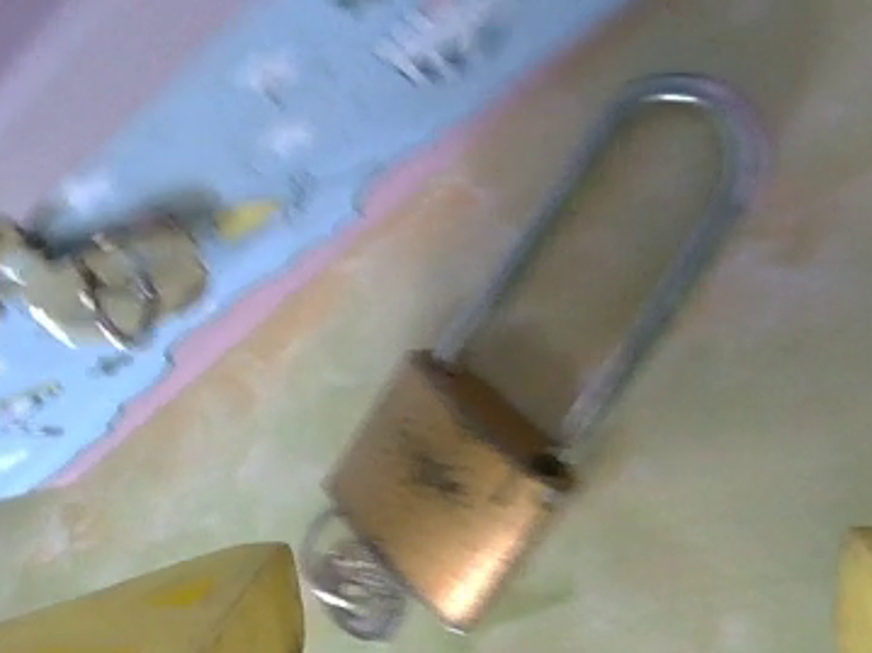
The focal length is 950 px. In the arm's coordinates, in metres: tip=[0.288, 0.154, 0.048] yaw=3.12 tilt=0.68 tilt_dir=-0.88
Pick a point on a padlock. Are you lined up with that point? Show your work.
Padlock: pixel (457, 491)
Spot straight below the gripper: (697, 499)
Gap right in the picture ≈ -0.029 m
Gap up in the picture ≈ 0.001 m
Picture right, in the arm's axes = (cos(yaw), sin(yaw)) = (cos(3.12), sin(3.12)) = (-1.000, 0.022)
Picture up, in the arm's axes = (-sin(yaw), cos(yaw)) = (-0.022, -1.000)
Move = gap right × picture right + gap up × picture up = -0.029 × (-1.000, 0.022) + 0.001 × (-0.022, -1.000) = (0.029, -0.002) m
New position = tip + move = (0.288, 0.154) + (0.029, -0.002) = (0.317, 0.152) m
Length of the move = √(0.029² + (-0.002)²) = 0.029 m
Lined up (within 0.02 m)? 0.029 ≥ 0.02, so no
